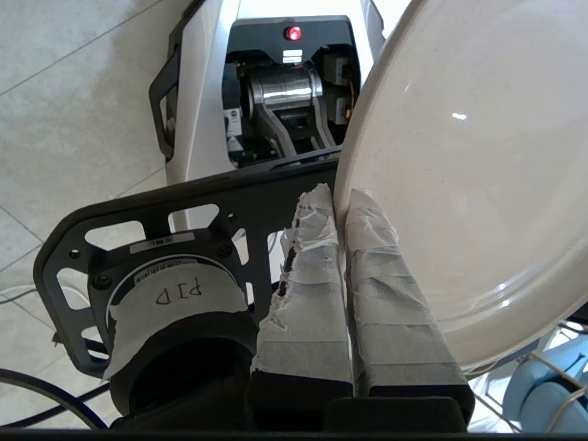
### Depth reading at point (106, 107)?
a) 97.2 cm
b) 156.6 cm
a)

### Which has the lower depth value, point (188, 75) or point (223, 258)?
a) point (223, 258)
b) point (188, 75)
a)

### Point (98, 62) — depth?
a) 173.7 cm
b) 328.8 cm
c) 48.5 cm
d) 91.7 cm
d)

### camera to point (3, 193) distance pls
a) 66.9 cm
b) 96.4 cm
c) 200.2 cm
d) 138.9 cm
b)

